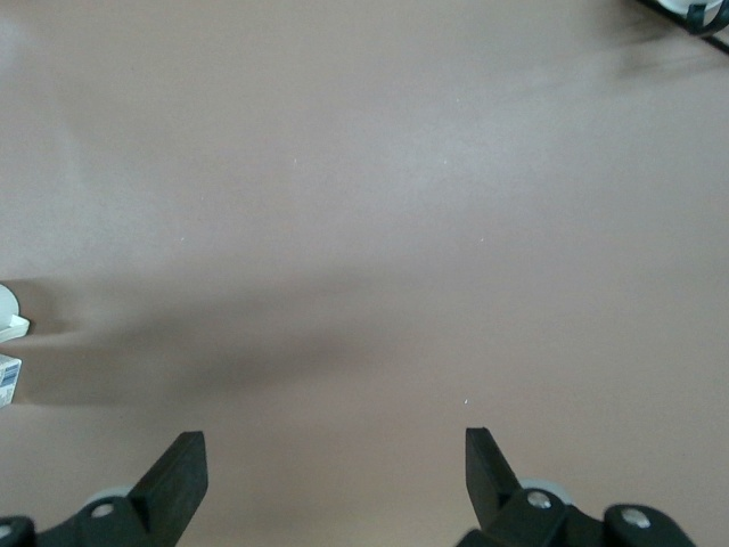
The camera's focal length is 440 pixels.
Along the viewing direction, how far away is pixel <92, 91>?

57.3 centimeters

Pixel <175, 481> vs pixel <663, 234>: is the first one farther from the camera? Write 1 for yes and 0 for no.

0

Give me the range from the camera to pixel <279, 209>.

58.5 centimeters

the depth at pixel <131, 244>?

60.2 centimeters

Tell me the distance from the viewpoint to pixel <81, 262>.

61.0 centimeters

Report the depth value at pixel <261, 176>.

58.0 centimeters

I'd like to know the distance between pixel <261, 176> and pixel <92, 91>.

24.7 centimeters

